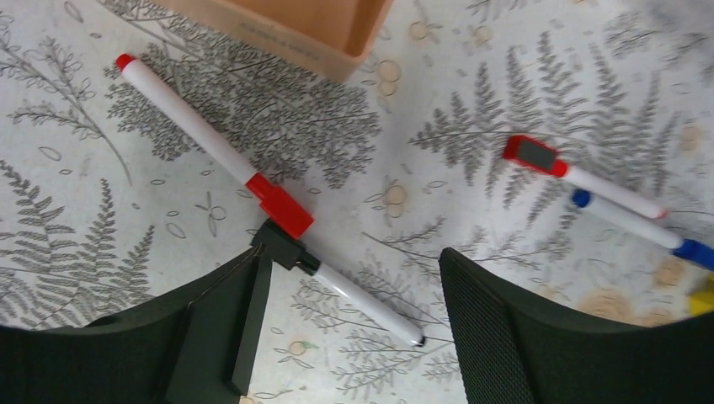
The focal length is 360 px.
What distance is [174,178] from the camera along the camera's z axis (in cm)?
16.4

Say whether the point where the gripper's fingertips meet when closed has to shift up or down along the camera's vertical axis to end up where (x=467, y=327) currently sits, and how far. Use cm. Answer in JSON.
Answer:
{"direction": "down", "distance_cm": 1.9}

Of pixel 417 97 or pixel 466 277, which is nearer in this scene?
pixel 466 277

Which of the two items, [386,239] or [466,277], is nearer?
[466,277]

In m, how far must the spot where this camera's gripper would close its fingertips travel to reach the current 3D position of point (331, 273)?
0.032

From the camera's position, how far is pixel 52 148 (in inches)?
6.04

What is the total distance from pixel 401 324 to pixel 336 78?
125mm

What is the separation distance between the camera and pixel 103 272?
0.540 ft

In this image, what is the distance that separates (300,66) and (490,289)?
4.99 inches

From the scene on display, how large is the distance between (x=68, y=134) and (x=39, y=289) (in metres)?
0.071

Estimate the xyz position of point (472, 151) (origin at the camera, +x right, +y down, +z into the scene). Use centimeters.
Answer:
(5.9, -2.8, 18.7)

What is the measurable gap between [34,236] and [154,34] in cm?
10.3

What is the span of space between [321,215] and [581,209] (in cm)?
14.7

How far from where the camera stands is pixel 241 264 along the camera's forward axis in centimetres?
11.8

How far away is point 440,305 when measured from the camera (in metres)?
0.197

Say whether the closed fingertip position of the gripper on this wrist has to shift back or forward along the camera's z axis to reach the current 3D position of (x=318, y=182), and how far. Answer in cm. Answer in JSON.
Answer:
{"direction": "forward", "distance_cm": 2.6}

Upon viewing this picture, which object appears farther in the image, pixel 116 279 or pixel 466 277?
pixel 116 279

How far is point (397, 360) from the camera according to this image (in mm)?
198

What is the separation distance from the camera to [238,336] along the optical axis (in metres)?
0.110

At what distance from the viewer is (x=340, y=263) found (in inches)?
7.22

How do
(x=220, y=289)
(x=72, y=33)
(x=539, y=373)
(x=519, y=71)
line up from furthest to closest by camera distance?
(x=519, y=71), (x=72, y=33), (x=220, y=289), (x=539, y=373)

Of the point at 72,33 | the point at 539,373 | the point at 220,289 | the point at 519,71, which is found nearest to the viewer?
the point at 539,373

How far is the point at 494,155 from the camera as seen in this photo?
189 mm

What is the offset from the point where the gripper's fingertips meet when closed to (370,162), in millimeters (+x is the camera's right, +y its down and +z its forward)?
(8, -40, 29)

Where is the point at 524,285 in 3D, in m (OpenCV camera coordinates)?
(0.094, 0.045, 0.204)

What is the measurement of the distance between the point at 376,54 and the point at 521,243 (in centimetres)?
12.7

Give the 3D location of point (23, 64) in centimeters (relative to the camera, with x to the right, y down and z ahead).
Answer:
(-13.7, -5.8, 14.7)
